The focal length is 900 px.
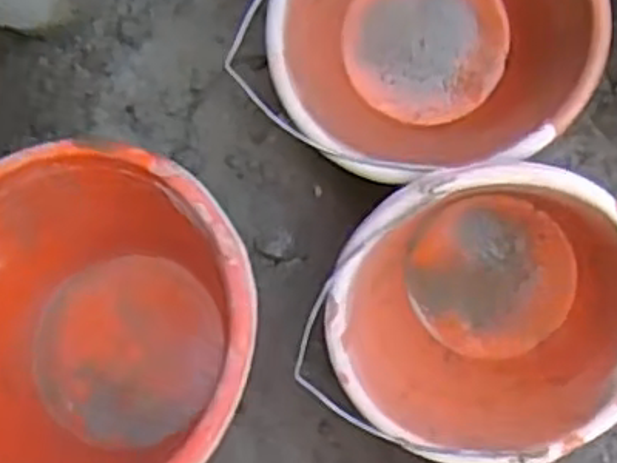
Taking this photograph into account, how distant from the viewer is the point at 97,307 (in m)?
0.726

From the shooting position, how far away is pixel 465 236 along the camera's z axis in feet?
2.742

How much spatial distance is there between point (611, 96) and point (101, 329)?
1.648 feet

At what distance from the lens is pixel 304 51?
0.751 meters

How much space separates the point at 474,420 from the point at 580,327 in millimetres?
174

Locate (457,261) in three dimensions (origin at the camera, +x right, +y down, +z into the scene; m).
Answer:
(0.138, 0.028, 0.841)

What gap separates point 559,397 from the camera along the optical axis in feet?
2.563

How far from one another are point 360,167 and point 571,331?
0.290 metres

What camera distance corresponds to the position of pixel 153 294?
0.748 metres

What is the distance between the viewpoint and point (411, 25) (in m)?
0.837

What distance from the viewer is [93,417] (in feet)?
2.363

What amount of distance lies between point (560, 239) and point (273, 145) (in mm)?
279

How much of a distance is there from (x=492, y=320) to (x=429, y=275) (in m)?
0.073

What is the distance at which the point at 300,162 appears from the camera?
33.94 inches

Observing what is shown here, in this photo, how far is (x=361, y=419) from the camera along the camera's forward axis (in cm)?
72.0

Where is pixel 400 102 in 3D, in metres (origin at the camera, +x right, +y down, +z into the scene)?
(0.085, -0.120, 0.843)

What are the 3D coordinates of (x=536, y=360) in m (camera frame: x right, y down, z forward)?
(0.214, 0.121, 0.850)

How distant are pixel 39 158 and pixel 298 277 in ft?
1.037
